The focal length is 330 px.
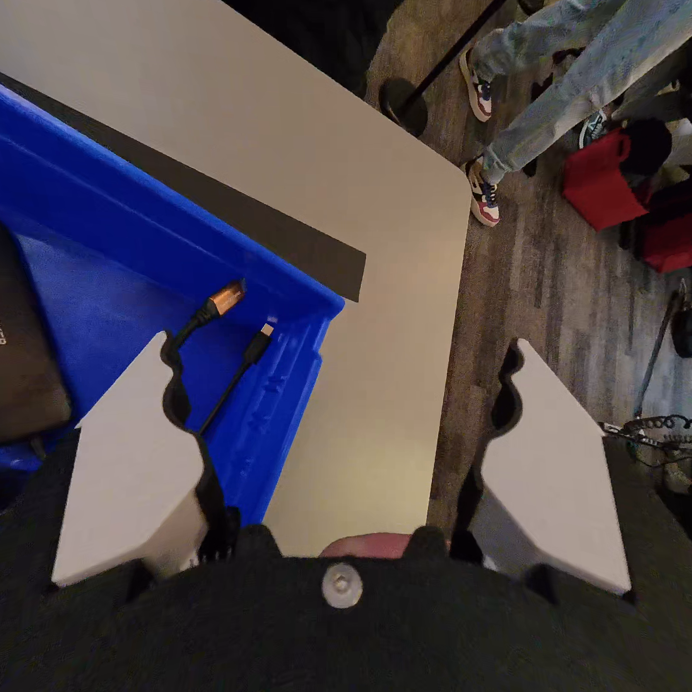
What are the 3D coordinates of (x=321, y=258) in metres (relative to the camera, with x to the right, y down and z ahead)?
(-0.021, -0.075, 0.289)

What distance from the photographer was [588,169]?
1881 millimetres

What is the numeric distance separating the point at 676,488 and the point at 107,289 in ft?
9.45

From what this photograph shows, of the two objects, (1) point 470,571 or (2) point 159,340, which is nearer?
(1) point 470,571

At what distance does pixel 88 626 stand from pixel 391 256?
31.7cm

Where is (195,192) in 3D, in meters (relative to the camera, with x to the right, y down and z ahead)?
(-0.110, -0.111, 0.245)

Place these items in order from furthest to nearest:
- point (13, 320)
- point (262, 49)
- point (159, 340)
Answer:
point (262, 49) → point (13, 320) → point (159, 340)

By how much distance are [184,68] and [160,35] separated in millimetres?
24

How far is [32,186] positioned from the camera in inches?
6.41

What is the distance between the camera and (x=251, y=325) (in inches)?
9.44

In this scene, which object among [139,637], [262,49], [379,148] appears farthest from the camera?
[379,148]

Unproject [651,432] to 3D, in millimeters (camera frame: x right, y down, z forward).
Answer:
(1924, 546, 2119)

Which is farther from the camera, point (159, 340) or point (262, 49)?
point (262, 49)

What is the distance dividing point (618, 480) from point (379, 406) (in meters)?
0.23

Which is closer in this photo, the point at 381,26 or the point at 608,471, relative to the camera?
the point at 608,471

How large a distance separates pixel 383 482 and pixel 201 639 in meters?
0.27

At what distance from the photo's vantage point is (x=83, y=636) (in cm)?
4.5

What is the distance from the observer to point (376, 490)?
0.952ft

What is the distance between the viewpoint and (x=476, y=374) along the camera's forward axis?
4.911 feet

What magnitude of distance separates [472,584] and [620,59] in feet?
5.23

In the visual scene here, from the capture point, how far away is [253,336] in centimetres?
24.9

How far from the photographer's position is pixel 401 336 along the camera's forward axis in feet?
1.05

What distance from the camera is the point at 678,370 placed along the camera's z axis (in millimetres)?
2554
